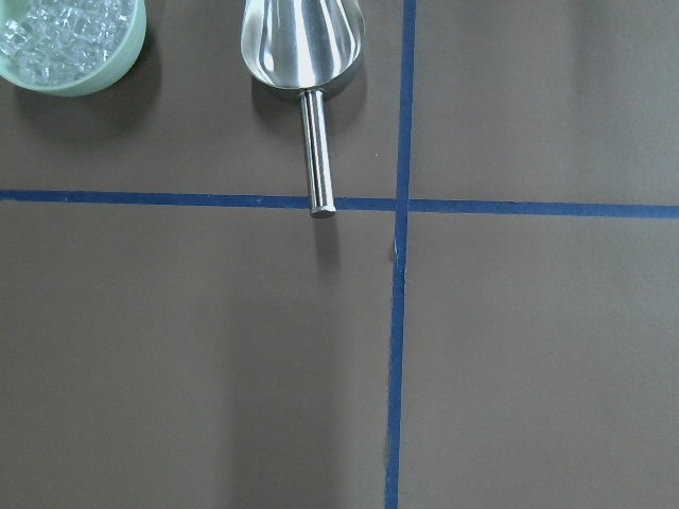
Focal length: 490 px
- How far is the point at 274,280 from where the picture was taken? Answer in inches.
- It's 15.9in away.
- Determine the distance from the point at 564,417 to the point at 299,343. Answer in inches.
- I get 8.4in.
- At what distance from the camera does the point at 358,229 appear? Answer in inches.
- Close to 15.8in.
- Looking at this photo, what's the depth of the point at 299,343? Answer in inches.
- The point at 299,343 sits about 15.6in away.
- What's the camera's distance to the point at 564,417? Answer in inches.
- The point at 564,417 sits about 14.8in away.
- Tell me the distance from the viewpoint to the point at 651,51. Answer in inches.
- 15.4in from the camera.
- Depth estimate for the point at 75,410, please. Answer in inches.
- About 16.0in from the camera.
